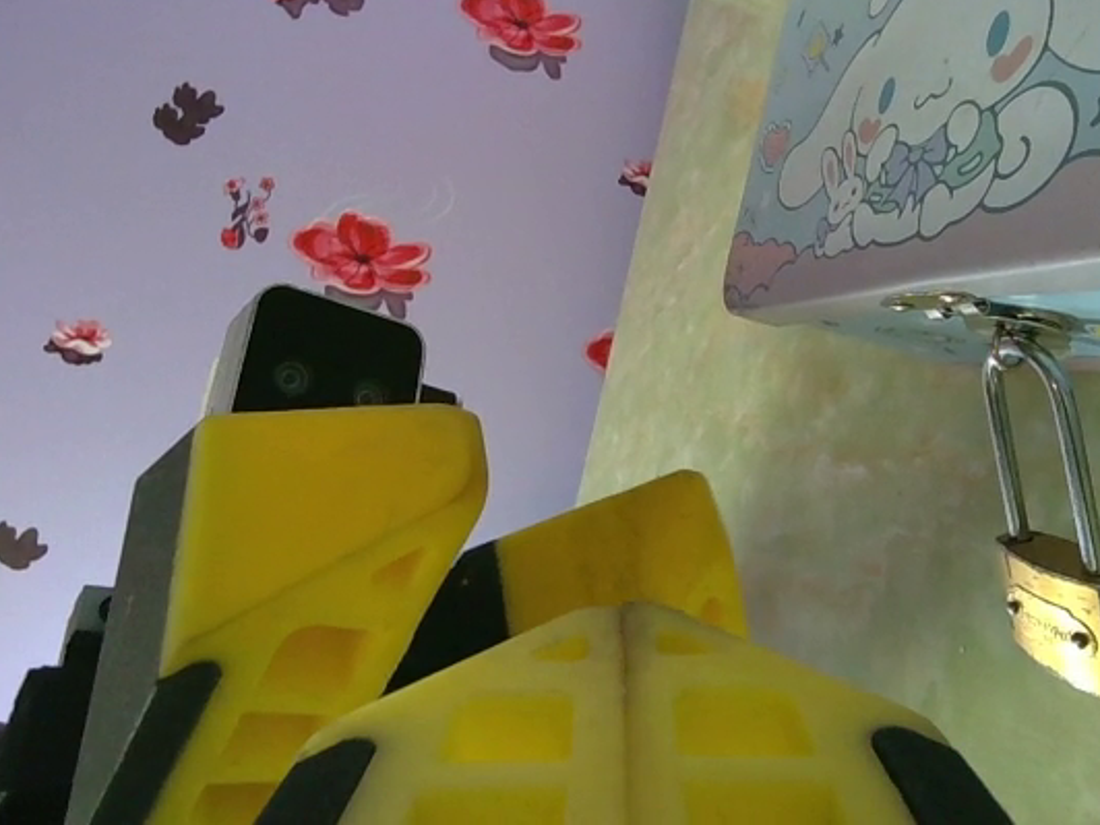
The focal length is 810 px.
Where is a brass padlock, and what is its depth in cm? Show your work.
Pixel: (1067, 596)
Edge pixels: (1026, 336), (1084, 689)
Apparent span = sqrt((1084 - 1026)^2 + (689 - 336)^2) = 358 px
Real span: about 7.4 cm
Distance = focal length * real span / apparent span = 810 * 7.4 / 358 = 16.7 cm
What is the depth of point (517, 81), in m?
0.77
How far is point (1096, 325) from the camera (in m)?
0.15
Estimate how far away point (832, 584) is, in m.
0.28
